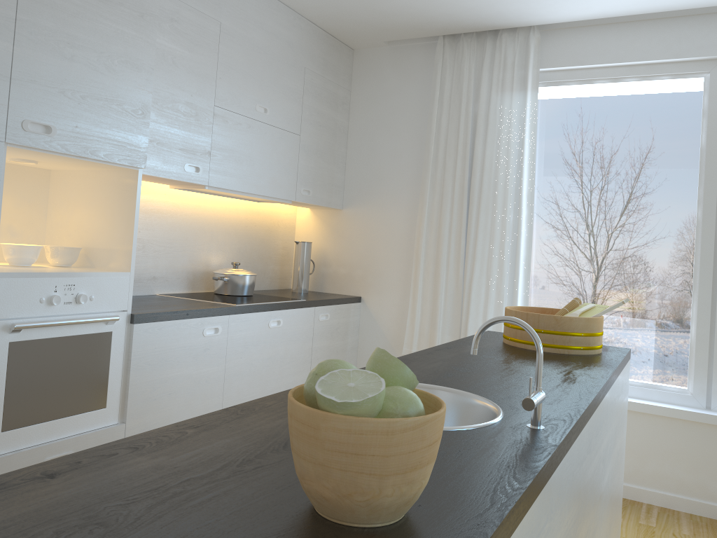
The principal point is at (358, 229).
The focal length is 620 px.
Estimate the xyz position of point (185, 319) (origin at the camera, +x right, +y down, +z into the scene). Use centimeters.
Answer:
(-78, 41, 280)

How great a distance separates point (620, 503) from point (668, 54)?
2413 millimetres

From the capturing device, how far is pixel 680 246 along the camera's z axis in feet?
11.4

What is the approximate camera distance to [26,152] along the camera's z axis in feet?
7.23

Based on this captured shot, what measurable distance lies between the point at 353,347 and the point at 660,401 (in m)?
1.89

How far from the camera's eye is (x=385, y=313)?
13.8 feet

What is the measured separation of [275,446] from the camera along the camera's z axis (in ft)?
3.34

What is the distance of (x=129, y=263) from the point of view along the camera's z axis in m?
2.55

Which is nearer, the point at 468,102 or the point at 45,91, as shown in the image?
the point at 45,91

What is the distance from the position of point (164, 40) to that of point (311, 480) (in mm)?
2585

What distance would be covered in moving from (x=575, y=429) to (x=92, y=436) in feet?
6.15

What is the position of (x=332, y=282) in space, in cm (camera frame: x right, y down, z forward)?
(-18, 38, 442)

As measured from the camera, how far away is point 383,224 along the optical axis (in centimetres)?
426

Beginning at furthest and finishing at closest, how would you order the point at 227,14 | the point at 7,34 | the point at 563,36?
the point at 563,36, the point at 227,14, the point at 7,34

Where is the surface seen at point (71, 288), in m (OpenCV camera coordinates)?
(-1.06, 0.22, 2.30)

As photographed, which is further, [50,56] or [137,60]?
[137,60]

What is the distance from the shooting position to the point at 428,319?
13.0 ft

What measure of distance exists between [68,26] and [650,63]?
3049mm

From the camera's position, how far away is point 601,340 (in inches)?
92.8

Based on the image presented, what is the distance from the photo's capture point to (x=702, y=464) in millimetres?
3291

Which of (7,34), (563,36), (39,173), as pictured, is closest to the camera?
(7,34)

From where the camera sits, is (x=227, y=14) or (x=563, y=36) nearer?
(x=227, y=14)

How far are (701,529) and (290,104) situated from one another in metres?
3.19
